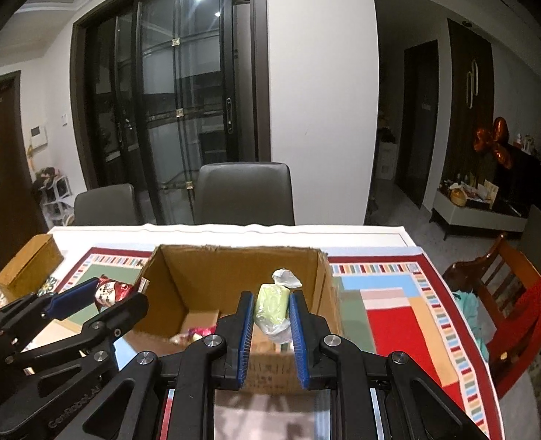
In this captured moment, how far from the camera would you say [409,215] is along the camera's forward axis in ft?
7.241

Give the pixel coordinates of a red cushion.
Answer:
[531,317]

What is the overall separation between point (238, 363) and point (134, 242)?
65.3cm

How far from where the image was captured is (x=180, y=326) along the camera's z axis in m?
0.335

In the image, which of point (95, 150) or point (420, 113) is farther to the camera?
point (420, 113)

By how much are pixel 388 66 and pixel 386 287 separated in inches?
143.72

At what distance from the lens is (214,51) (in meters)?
1.060

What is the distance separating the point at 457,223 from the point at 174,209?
2517mm

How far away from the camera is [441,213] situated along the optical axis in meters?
1.807

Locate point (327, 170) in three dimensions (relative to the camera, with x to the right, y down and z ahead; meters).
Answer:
(0.322, -0.285, 1.256)

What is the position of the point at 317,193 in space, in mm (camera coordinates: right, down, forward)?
(278, -161, 1328)

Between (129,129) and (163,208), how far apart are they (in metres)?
0.687

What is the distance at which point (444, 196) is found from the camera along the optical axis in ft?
5.684

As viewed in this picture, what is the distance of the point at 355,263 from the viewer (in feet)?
1.586

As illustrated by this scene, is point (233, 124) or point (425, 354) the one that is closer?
point (425, 354)

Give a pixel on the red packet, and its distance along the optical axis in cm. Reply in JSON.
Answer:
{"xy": [111, 292], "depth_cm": 12.4}

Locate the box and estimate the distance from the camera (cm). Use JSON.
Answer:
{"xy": [209, 277], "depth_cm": 32.0}

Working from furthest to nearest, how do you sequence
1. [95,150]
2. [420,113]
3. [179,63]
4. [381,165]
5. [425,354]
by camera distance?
[381,165] → [420,113] → [95,150] → [179,63] → [425,354]

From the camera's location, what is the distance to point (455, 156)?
168.4 centimetres

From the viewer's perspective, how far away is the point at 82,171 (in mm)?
1388
